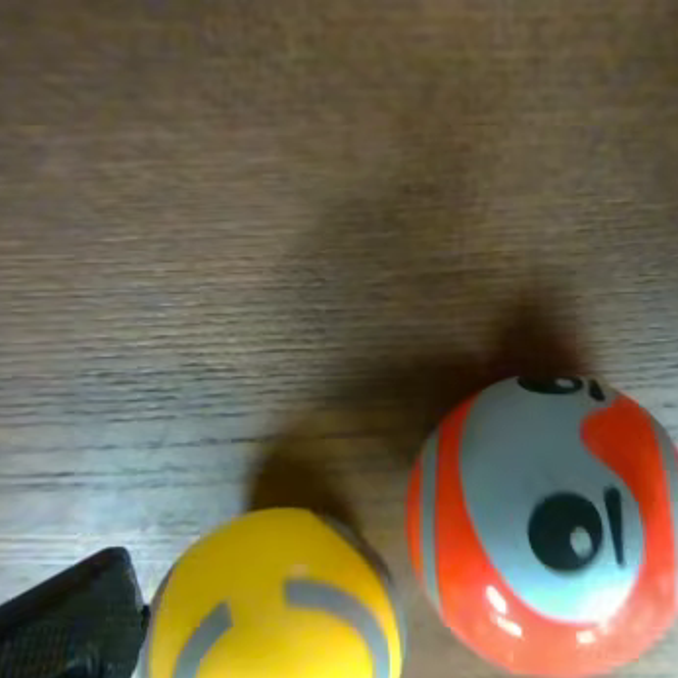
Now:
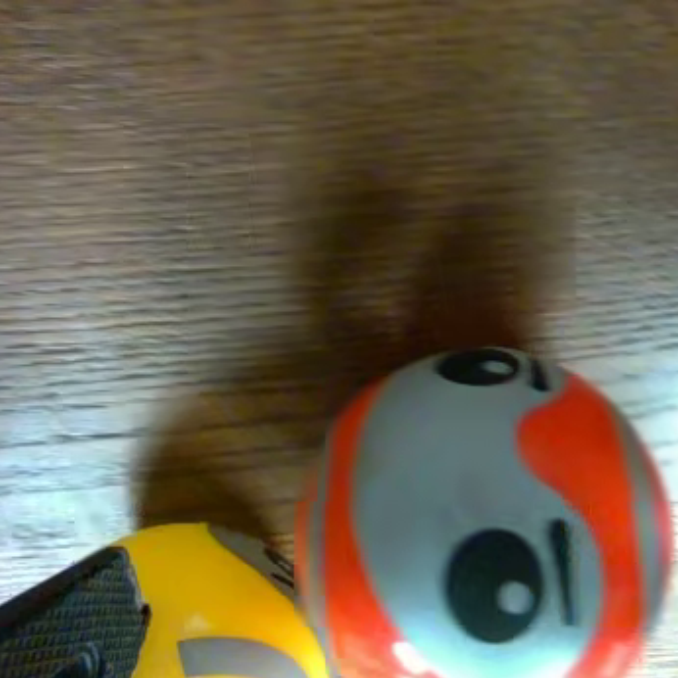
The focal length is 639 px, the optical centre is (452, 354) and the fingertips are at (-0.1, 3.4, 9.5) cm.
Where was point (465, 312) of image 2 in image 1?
[534, 349]
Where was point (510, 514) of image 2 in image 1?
[578, 482]
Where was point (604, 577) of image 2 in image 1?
[645, 533]
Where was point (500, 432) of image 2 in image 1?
[569, 427]
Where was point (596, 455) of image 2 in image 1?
[639, 446]
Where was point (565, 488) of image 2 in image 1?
[617, 467]
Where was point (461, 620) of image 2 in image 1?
[540, 557]
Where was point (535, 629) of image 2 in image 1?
[594, 568]
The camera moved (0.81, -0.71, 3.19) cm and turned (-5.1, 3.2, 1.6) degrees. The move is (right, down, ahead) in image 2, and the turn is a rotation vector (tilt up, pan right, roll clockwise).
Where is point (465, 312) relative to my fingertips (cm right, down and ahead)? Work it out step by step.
Same point in image 1: (534, 349)
Lens distortion: small
Corrected for the turn = (534, 349) rotated by (5.1, -3.2, -1.6) degrees = (497, 290)
Shift in x = 497 - 465 = 32 px
Pixels from centre = 497 - 452 = 45 px
Depth = (focal length * move right - pixels from centre * move ahead) / shift = (639 * 0.81 - 45 * 3.19) / 32 = (517.59 - 143.55) / 32 = 374.04 / 32 = 11.7 cm
Right of the camera = (x - centre x) * depth / focal length = (465 - 452) * 11.7 / 639 = 0.2 cm
Down from the camera = (y - centre y) * depth / focal length = (312 - 354) * 11.7 / 639 = -0.8 cm
Offset = (right, down, depth) - fingertips = (0.2, -0.8, 11.7) - (-0.1, 3.4, 9.5) = (0.3, -4.2, 2.2) cm
If I closed now, would that point be between the fingertips? no
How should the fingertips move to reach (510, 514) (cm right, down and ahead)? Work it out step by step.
Same point in image 1: (578, 482)
Lens distortion: small
Corrected for the turn = (578, 482) rotated by (5.1, -3.2, -1.6) degrees = (542, 420)
Shift in y = 420 - 514 = -94 px
Pixels from centre = 420 - 354 = 66 px
Depth = (focal length * move down - pixels from centre * move ahead) / shift = (639 * (-0.71) - 66 * 3.19) / (-94) = (-453.69 - 210.54) / (-94) = -664.23 / (-94) = 7.1 cm
Right of the camera = (x - centre x) * depth / focal length = (510 - 452) * 7.1 / 639 = 0.6 cm
Down from the camera = (y - centre y) * depth / focal length = (514 - 354) * 7.1 / 639 = 1.8 cm
Offset = (right, down, depth) - fingertips = (0.6, 1.8, 7.1) - (-0.1, 3.4, 9.5) = (0.7, -1.6, -2.4) cm
If I closed now, would that point be between the fingertips? no
